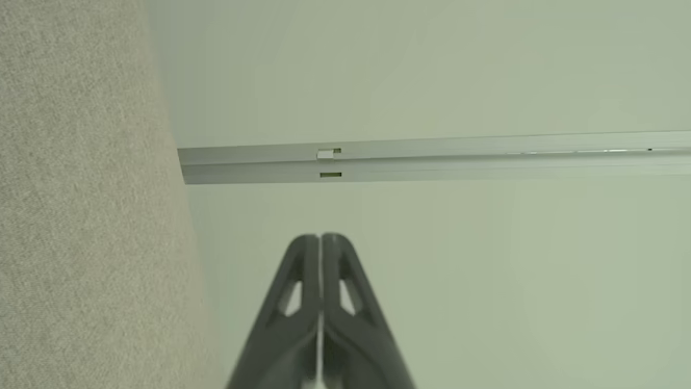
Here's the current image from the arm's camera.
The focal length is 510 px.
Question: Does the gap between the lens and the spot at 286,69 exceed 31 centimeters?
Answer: Yes

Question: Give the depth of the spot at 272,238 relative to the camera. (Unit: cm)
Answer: Looks like 86.9 centimeters.

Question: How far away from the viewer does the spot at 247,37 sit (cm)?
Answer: Looks like 70.3 centimeters.

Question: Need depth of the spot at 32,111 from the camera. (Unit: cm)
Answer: It's about 21.9 centimeters away.

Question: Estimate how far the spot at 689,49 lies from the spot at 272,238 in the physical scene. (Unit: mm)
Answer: The distance is about 655 millimeters.

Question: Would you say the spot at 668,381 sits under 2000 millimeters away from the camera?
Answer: Yes

